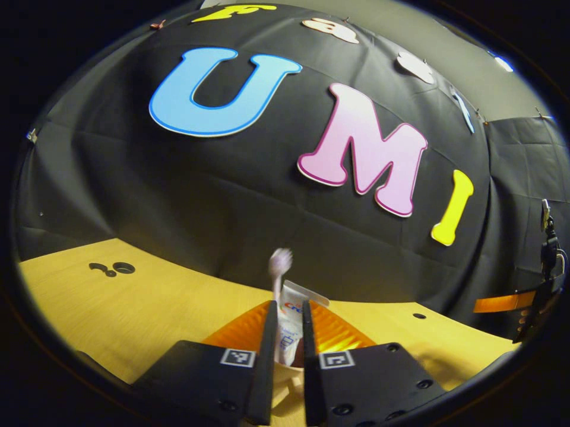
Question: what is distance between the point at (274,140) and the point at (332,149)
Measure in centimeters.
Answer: Roughly 13 cm.

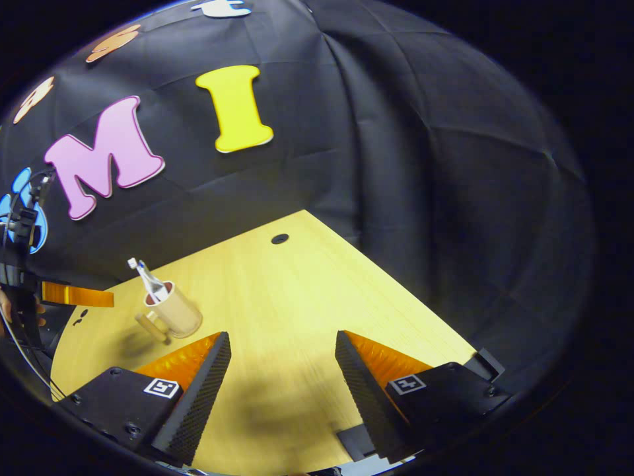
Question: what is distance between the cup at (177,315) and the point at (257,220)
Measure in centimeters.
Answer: Roughly 44 cm.

